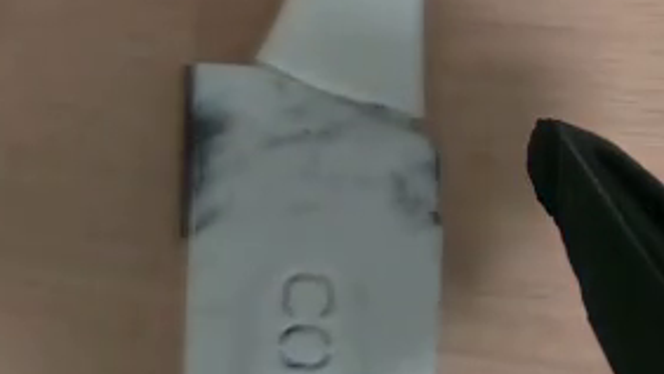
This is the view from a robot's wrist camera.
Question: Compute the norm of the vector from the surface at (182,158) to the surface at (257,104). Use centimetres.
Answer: 2.2 centimetres.

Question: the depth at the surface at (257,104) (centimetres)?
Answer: 14.6 centimetres.

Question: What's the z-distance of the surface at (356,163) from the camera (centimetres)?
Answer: 14.7 centimetres.

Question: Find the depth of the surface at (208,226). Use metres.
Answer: 0.143 metres.

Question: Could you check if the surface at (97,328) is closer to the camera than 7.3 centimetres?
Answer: No.

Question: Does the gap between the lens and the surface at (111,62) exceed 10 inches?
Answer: No.

